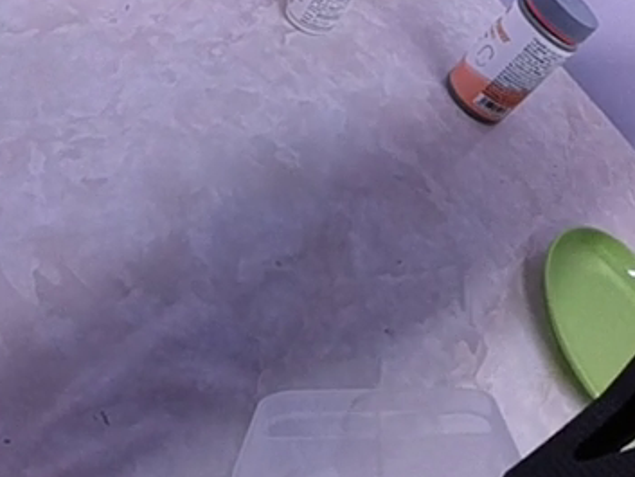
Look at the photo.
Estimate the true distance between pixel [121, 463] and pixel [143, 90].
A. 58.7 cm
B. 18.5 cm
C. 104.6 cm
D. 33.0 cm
B
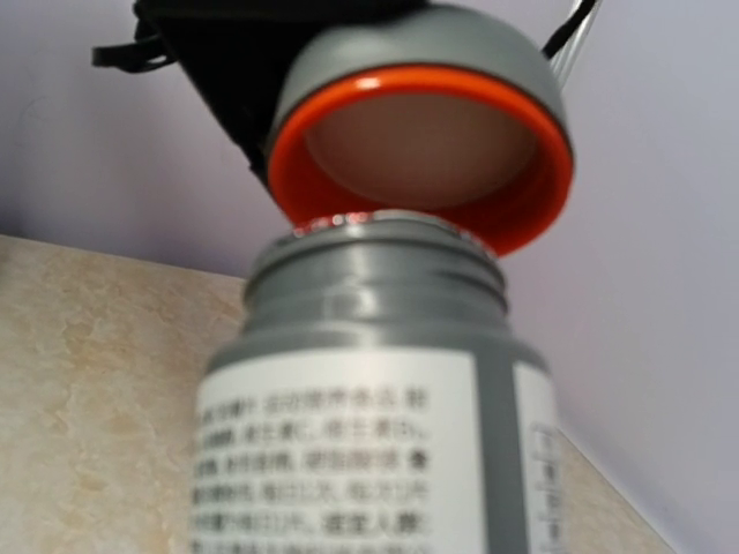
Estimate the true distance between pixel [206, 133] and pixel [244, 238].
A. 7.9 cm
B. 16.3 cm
B
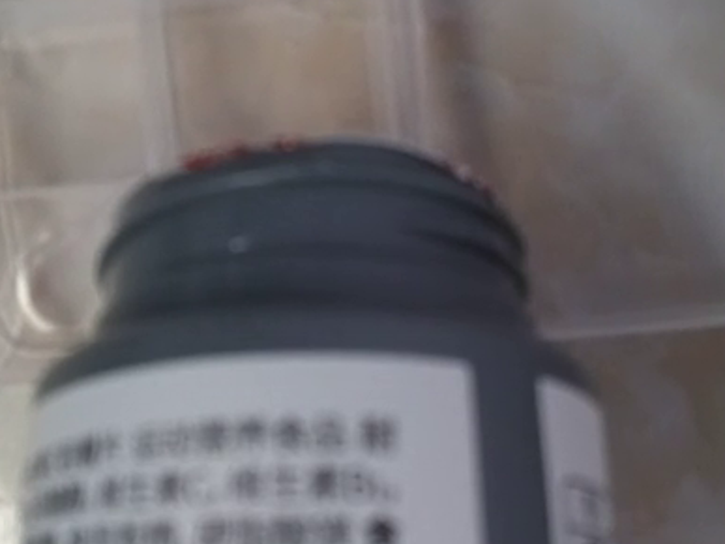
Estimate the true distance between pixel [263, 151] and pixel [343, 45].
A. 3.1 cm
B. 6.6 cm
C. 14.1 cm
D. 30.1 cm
B
